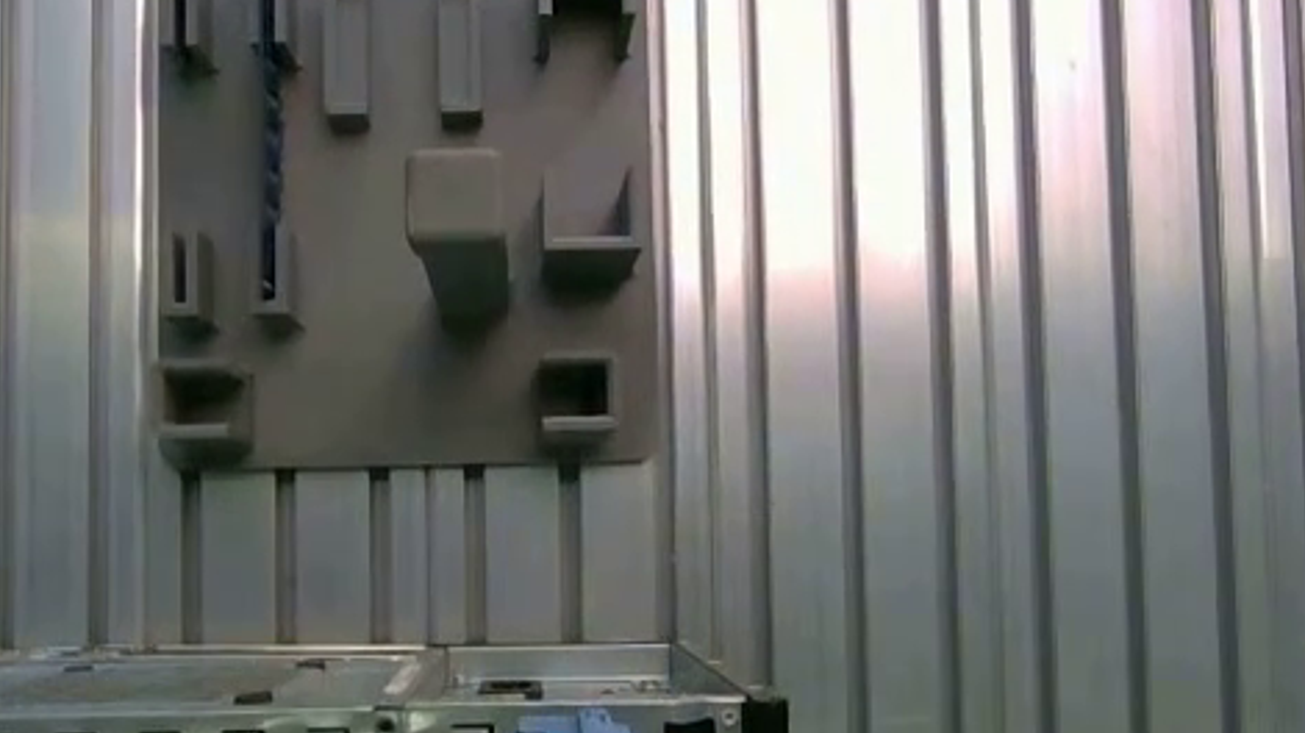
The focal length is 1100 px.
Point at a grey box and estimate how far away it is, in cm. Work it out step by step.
Location: (312, 326)
Edge pixels: (159, 209), (651, 197)
Apparent size = √((651 − 159)² + (209 − 197)²) = 492 px
Physical size ≈ 20.4 cm
Distance = focal length × physical size / apparent size = 1100 × 20.4 / 492 = 45.6 cm
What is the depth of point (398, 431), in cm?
45.5
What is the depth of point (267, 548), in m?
0.456
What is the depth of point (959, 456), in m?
0.462
